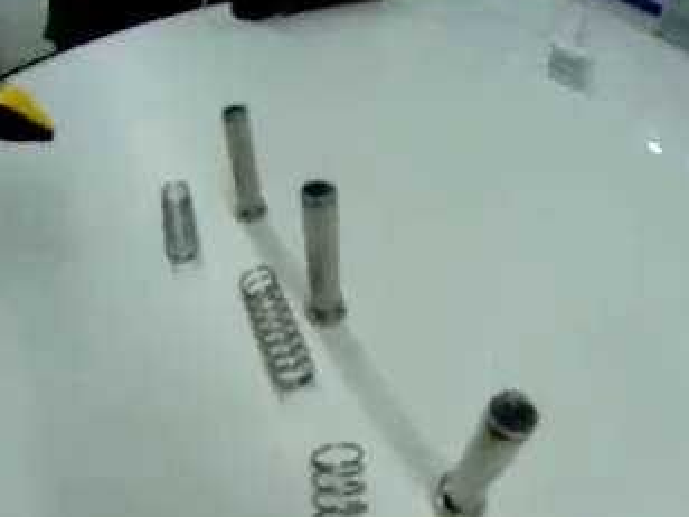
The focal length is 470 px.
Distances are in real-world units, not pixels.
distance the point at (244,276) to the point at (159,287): 0.04 m
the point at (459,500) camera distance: 0.12 m
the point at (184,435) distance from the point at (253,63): 0.36 m
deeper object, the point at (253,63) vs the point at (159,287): the point at (253,63)
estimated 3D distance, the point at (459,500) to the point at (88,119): 0.39 m
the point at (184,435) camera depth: 0.15 m
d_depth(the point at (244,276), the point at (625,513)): 0.07 m
